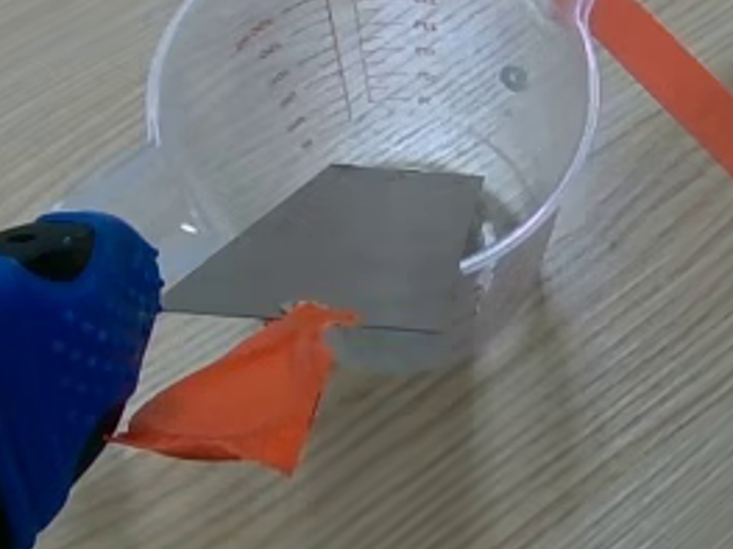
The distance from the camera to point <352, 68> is 29 cm.
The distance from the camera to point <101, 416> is 11 cm.
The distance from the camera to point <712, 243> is 30 cm.
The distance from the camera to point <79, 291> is 10 cm.
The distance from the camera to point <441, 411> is 29 cm.
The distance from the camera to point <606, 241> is 30 cm.
